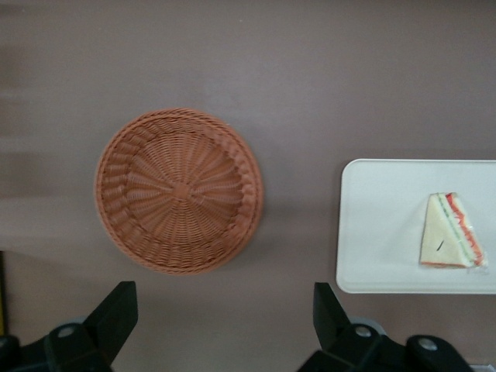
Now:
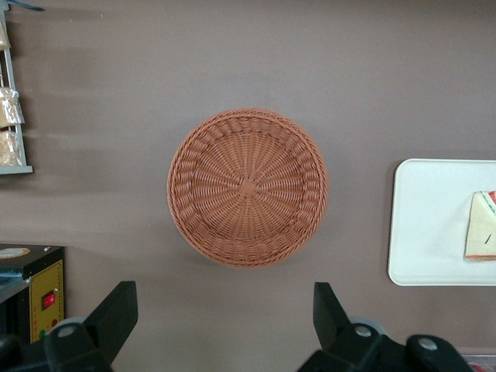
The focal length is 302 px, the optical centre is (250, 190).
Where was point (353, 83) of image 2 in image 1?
[294, 77]
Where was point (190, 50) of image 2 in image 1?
[118, 47]
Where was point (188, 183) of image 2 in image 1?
[121, 186]
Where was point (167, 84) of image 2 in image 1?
[97, 84]
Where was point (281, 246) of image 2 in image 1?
[217, 252]
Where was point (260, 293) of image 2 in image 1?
[201, 299]
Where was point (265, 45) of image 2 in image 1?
[197, 39]
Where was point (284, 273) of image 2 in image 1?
[226, 278]
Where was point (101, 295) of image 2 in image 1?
[42, 299]
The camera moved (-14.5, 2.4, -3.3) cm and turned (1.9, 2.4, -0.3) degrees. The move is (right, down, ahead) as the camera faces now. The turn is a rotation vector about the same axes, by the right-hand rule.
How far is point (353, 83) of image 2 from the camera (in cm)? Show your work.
Same point in image 1: (294, 77)
Lens distortion: small
Corrected for the turn = (294, 77) rotated by (-1.9, -2.4, 0.3) degrees = (281, 89)
Shift in x = 281 − 353 = -72 px
Pixels from centre = 281 − 250 = 31 px
Depth = (focal length × move right − pixels from centre × move ahead) ÷ shift = (302 × (-14.5) − 31 × (-3.3)) ÷ (-72) = (-4379 − (-102.3)) ÷ (-72) = -4276.7 ÷ (-72) = 59.4 cm
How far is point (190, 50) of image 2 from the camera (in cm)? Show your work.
Same point in image 1: (118, 47)
Lens distortion: small
Corrected for the turn = (118, 47) rotated by (-1.9, -2.4, 0.3) degrees = (106, 56)
Shift in x = 106 − 190 = -84 px
Pixels from centre = 106 − 250 = -144 px
Depth = (focal length × move right − pixels from centre × move ahead) ÷ shift = (302 × (-14.5) − (-144) × (-3.3)) ÷ (-84) = (-4379 − 475.2) ÷ (-84) = -4854.2 ÷ (-84) = 57.8 cm
